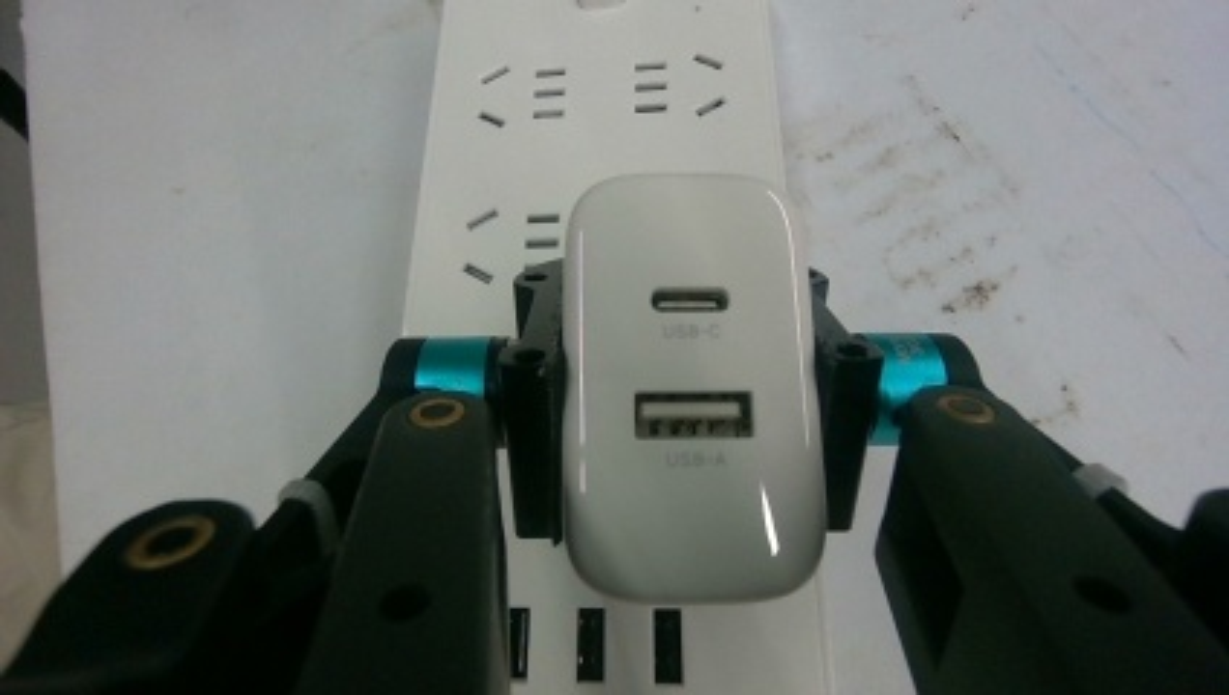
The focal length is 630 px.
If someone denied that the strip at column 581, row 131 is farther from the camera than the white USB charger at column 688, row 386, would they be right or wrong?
Wrong
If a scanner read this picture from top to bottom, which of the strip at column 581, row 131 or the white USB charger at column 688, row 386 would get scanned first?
The strip
